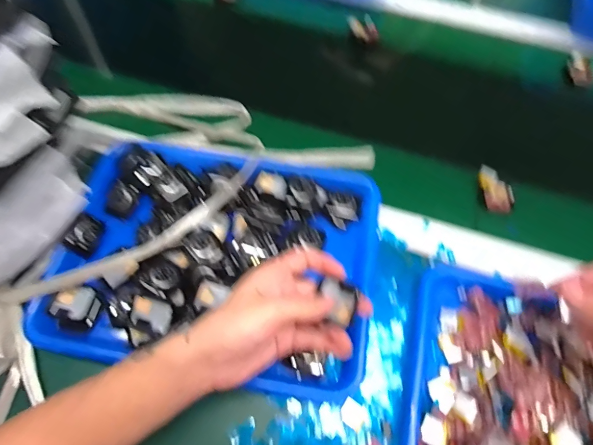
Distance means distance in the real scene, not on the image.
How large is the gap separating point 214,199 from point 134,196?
104 millimetres

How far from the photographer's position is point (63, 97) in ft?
1.157

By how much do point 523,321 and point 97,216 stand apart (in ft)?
1.554

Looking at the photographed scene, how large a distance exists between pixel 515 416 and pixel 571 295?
11.2cm

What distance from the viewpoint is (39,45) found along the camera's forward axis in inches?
12.00

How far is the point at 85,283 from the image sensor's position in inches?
14.67

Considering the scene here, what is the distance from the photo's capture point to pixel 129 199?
1.415 feet

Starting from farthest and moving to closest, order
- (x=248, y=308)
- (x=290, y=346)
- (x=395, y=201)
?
1. (x=395, y=201)
2. (x=290, y=346)
3. (x=248, y=308)

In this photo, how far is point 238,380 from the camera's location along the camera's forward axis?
29.6 centimetres

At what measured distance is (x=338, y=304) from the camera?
12.28 inches

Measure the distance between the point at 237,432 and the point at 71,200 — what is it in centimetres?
28.9

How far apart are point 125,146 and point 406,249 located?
0.357m

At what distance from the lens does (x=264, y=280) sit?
0.991 ft

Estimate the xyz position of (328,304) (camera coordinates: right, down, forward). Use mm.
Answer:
(27, 70, 318)

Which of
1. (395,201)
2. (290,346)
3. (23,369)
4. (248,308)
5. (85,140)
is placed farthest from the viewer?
(395,201)

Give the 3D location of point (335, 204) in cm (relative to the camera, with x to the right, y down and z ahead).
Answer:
(4.5, -2.1, 42.9)

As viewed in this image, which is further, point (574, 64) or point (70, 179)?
point (574, 64)

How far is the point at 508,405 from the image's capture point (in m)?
0.321

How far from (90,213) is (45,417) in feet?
0.675

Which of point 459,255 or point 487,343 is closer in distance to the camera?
point 487,343

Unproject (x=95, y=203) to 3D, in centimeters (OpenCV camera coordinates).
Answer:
(-22.4, -2.1, 41.7)

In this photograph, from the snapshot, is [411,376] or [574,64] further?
[574,64]

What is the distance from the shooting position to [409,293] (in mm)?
404
